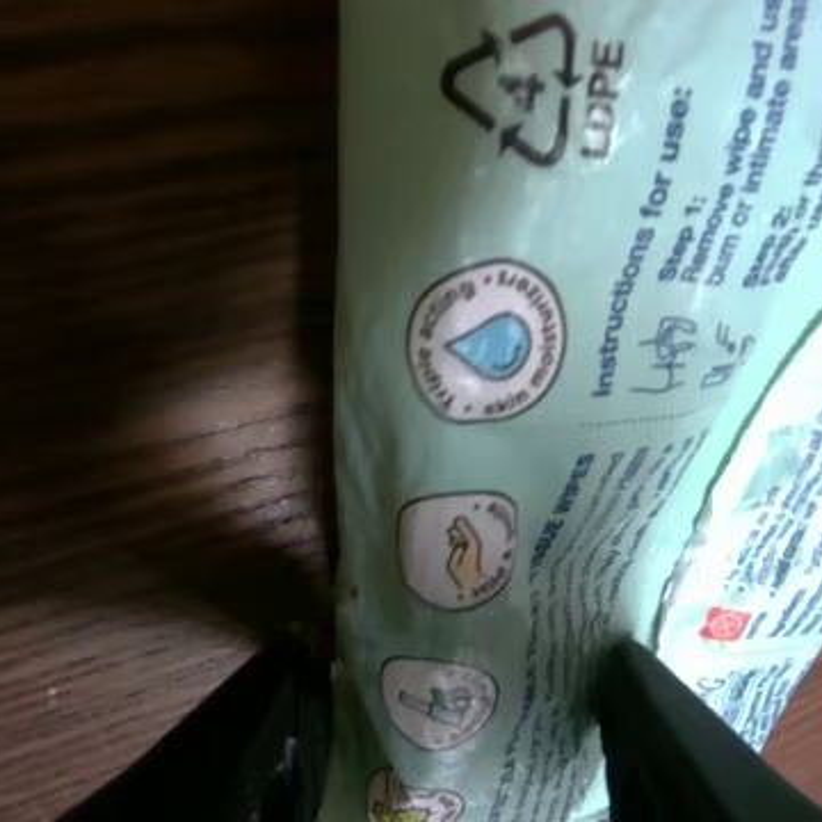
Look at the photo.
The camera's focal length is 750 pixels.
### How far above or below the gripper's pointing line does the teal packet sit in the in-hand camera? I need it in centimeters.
5.8 up

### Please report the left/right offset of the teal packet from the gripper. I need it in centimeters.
2.5 to the right

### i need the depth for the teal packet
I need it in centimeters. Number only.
6.8

